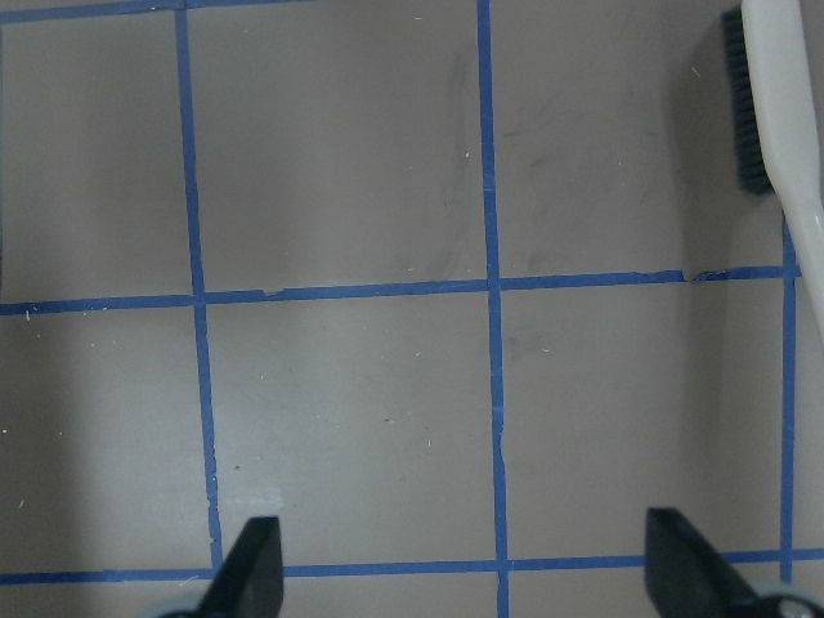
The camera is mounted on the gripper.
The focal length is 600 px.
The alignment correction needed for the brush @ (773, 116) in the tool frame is 0.239 m to the right and 0.167 m up.
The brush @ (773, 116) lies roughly 0.405 m from the fingertips.
